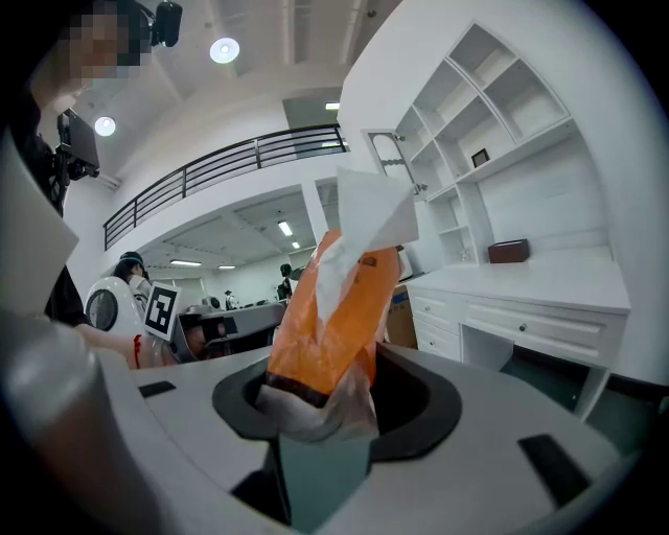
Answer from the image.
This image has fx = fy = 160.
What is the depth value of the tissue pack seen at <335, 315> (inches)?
Its depth is about 3.0 inches.

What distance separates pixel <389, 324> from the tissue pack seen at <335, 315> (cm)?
approx 129.8 centimeters

